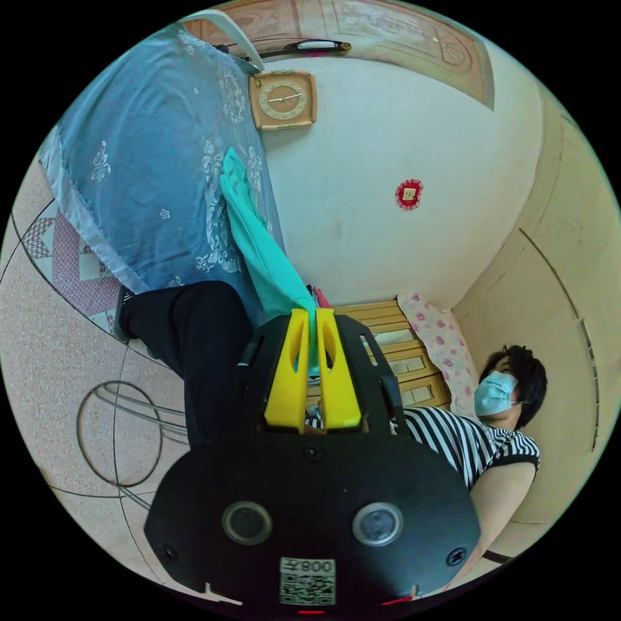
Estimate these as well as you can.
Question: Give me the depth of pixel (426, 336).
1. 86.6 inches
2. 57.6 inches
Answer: 1. 86.6 inches

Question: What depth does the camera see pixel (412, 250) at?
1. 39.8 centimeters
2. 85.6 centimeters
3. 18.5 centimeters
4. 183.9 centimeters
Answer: 4. 183.9 centimeters

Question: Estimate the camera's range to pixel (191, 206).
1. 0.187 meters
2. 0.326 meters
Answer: 2. 0.326 meters

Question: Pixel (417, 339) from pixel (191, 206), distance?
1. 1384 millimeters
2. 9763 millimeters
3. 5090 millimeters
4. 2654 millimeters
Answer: 4. 2654 millimeters

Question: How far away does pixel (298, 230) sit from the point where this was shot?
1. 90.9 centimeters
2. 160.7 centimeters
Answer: 2. 160.7 centimeters

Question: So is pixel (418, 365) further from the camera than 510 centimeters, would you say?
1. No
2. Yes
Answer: 1. No

